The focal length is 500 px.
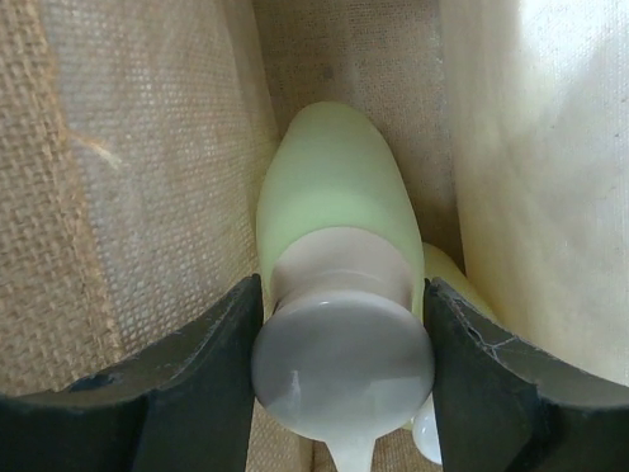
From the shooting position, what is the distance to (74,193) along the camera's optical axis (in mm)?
110

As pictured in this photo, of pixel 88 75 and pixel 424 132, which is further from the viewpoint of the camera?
pixel 424 132

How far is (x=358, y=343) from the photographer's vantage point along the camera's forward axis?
0.119 meters

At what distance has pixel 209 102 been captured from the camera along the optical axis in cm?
17.1

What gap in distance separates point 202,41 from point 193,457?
133 mm

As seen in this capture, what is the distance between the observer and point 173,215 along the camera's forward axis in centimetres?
14.2

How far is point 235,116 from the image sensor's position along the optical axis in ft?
0.638

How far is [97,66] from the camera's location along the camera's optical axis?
11.7 cm

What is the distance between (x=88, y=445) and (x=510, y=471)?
0.188 feet

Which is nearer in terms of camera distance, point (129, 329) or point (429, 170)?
point (129, 329)

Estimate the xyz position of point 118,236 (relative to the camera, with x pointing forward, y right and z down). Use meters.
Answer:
(0.121, -0.047, 0.000)

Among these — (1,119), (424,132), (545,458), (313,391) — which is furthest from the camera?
(424,132)

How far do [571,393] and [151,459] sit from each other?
5.7 cm

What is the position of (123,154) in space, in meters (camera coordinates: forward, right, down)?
(0.124, -0.046, -0.020)

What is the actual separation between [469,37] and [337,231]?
5.24 inches

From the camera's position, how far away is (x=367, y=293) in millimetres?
118

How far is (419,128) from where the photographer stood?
1.051ft

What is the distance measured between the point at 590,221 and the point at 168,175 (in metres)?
0.131

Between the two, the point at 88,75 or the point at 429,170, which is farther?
the point at 429,170

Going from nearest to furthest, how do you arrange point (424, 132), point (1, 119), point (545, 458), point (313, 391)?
point (545, 458), point (1, 119), point (313, 391), point (424, 132)

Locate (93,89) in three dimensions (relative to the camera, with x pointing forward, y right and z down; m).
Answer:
(0.116, -0.050, -0.033)

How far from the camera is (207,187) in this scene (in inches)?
6.40

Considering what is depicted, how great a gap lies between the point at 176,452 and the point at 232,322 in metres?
0.038
